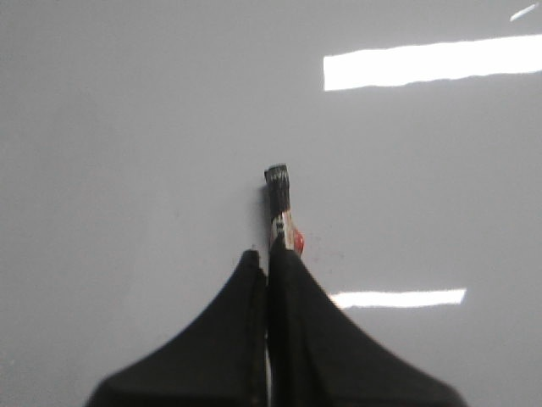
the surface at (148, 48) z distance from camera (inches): 16.5
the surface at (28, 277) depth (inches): 14.1
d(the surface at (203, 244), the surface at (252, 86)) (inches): 6.2
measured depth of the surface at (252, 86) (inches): 15.9
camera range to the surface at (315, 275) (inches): 13.9
